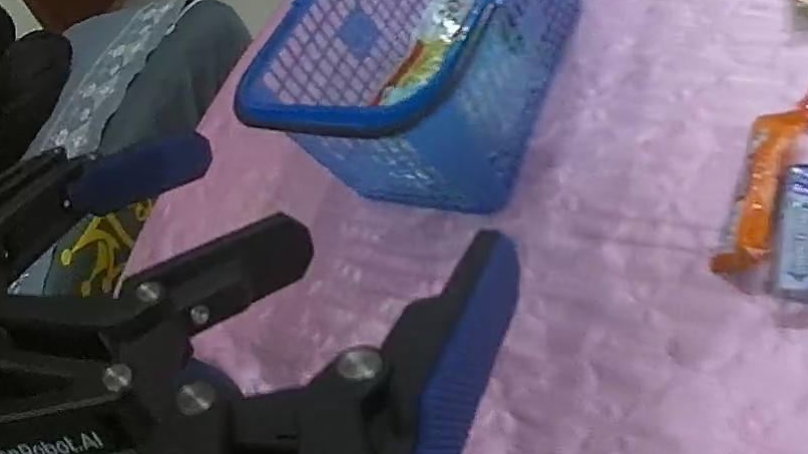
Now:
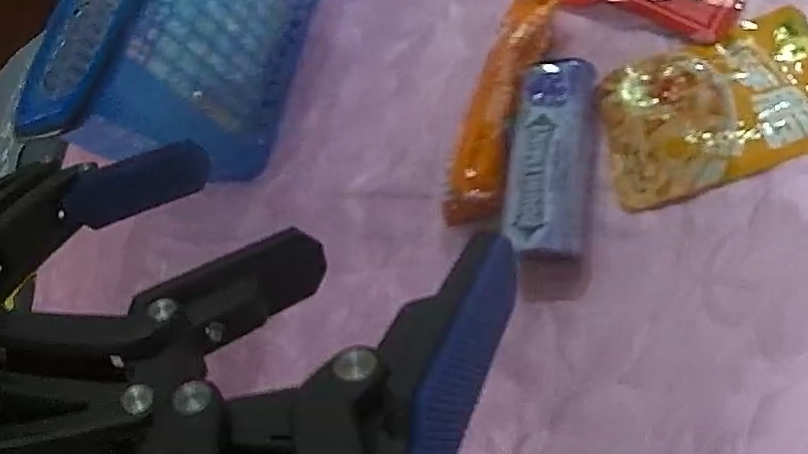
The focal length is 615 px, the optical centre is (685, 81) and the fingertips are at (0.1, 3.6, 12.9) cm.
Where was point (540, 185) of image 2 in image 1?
[807, 248]
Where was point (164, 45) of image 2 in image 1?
[472, 93]
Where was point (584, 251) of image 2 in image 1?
out of view
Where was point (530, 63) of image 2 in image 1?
[787, 165]
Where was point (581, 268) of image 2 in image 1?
out of view
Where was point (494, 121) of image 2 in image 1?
[767, 202]
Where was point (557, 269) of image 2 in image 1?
out of view
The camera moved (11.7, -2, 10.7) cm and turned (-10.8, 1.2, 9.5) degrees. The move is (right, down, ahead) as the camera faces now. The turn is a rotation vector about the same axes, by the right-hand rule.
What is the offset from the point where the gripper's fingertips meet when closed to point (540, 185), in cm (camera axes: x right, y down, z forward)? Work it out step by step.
Match in image 1: (807, 248)
Lens distortion: small
Without the rotation = (807, 248) rotated by (10.8, -1.2, -9.5) degrees = (806, 108)
Parallax in x = 806 - 540 = 266 px
Pixels from centre = 806 - 685 = 121 px
Depth = (focal length * move right - pixels from centre * move ahead) / parallax = (615 * 11.7 - 121 * 10.7) / 266 = (7195.5 - 1294.7) / 266 = 5900.8 / 266 = 22.2 cm
Right of the camera: about -5.4 cm
Down from the camera: about 3.8 cm
Offset = (right, down, depth) - fingertips = (-5.4, 3.8, 22.2) - (0.1, 3.6, 12.9) = (-5.5, 0.2, 9.3) cm
Would closing now pinch that exact spot? no
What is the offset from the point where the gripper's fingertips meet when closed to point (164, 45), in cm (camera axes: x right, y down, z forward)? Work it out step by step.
Match in image 1: (472, 93)
Lens distortion: too large to triangulate
Depth by eye: about 20.9 cm
Right of the camera: about -24.3 cm
Down from the camera: about -1.7 cm
Offset = (right, down, depth) - fingertips = (-24.3, -1.7, 20.9) - (0.1, 3.6, 12.9) = (-24.4, -5.3, 8.0) cm
Would closing now pinch that exact spot? no
